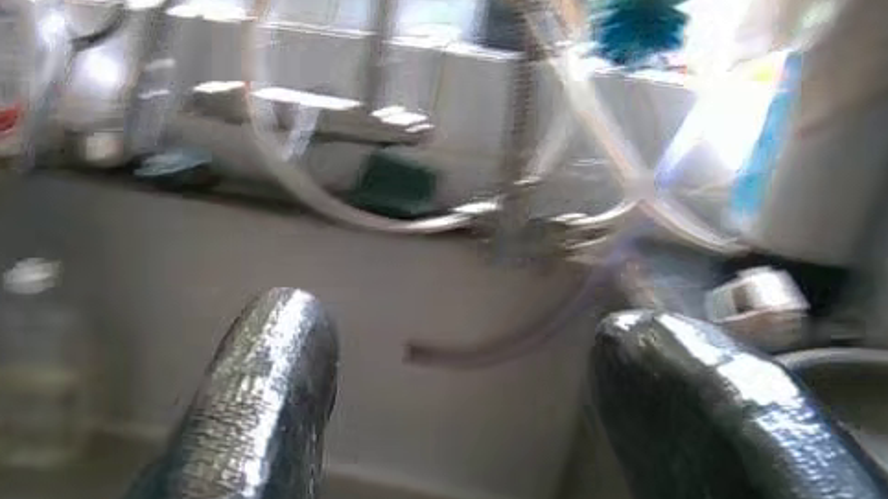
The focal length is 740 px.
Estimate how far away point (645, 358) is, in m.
0.085
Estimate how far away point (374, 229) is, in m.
0.550
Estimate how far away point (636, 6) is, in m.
0.413
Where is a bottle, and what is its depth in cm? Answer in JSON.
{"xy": [34, 407], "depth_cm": 57.3}
